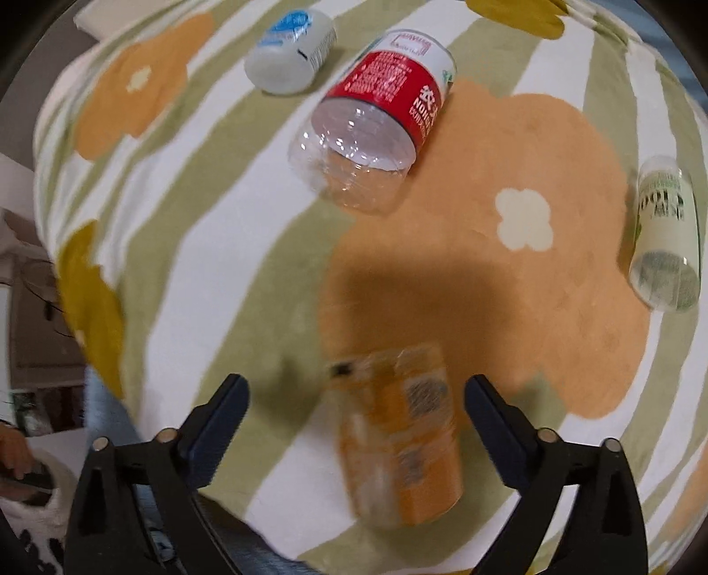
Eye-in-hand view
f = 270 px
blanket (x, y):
(221,221)
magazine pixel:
No magazine in view
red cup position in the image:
(376,115)
